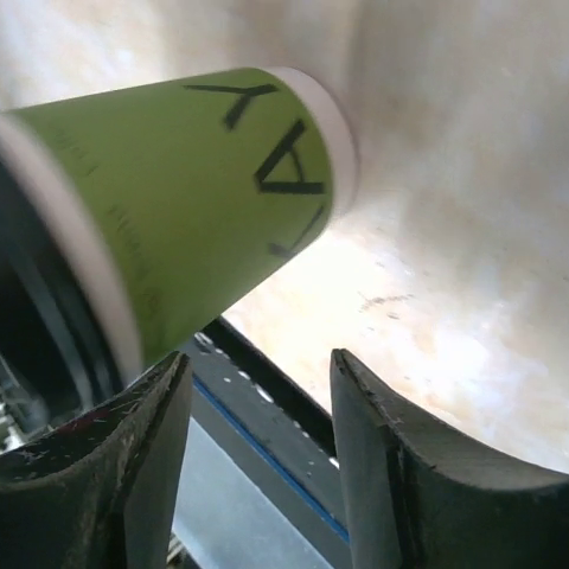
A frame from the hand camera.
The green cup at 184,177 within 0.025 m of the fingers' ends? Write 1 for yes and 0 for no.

0

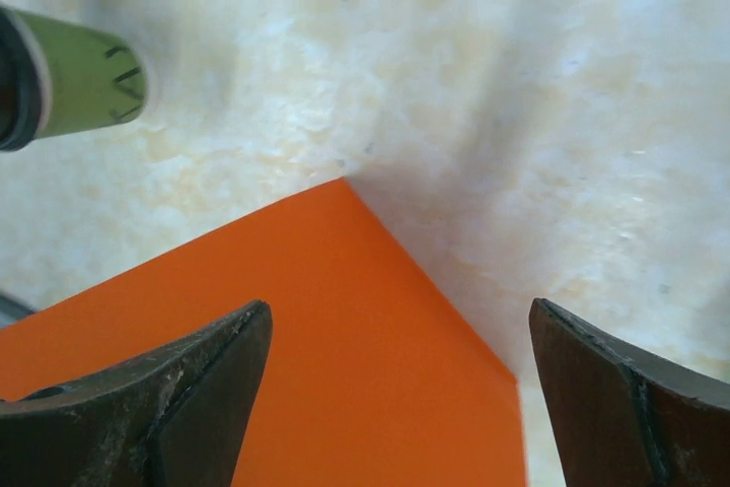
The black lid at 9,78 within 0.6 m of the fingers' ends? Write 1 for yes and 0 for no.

1

